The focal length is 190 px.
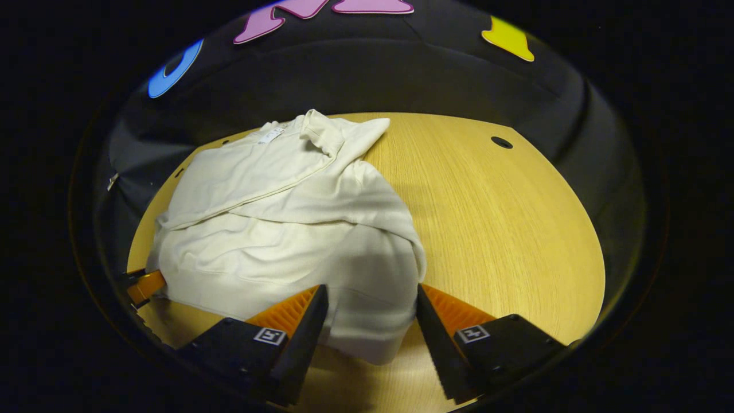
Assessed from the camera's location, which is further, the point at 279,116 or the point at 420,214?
the point at 279,116

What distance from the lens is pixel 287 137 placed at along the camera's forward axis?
33.3cm

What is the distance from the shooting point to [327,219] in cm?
18.5

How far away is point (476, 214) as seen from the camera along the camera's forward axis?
0.657 feet

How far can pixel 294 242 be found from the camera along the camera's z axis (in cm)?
17.4

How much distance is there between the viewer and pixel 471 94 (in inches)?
12.76

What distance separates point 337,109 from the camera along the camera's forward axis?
1.311 ft

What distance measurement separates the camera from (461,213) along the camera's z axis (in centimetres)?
20.3

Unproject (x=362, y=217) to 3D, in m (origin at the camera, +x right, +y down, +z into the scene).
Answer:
(-0.005, 0.006, 0.182)

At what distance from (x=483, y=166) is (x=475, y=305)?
0.249m

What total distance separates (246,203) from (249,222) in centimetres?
3.7

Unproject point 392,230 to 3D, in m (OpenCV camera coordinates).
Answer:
(0.022, 0.020, 0.166)

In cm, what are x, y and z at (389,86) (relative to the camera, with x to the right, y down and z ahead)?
(5.0, -32.9, 33.4)

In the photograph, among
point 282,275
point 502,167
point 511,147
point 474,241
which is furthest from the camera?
point 511,147

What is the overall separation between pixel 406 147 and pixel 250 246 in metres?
0.290

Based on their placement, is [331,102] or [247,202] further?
[331,102]

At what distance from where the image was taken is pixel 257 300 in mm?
128

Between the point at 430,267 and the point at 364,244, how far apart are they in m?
0.069

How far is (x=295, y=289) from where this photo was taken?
5.46 inches

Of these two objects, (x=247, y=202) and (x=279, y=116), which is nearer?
(x=247, y=202)

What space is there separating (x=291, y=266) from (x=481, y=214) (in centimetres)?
22.4

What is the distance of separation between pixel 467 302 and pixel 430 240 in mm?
82

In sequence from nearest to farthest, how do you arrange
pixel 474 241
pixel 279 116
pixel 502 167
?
pixel 474 241
pixel 502 167
pixel 279 116
